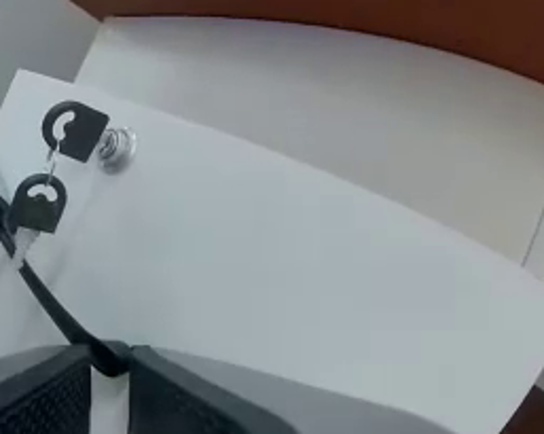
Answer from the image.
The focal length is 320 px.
Query: Is the spot at pixel x=276, y=96 more remote from the camera than the spot at pixel x=70, y=43?
Result: No
Query: Is the spot at pixel x=111, y=17 more remote from the camera than the spot at pixel x=333, y=34?
Result: Yes
Query: I'm checking: the spot at pixel x=346, y=113 further than 400 mm from the camera?
Result: No
Query: What's the camera's distance to the spot at pixel x=348, y=149? Answer in a sentence.
Result: It's about 158 mm away.
Query: From the camera, how far is the spot at pixel x=335, y=43? Tell me briefly.
Result: Roughly 169 mm from the viewpoint.
Query: I need the actual distance from the spot at pixel x=276, y=96 to the spot at pixel x=346, y=113, not the on-screen one. Tell me briefly.
Result: Estimated: 38 mm.
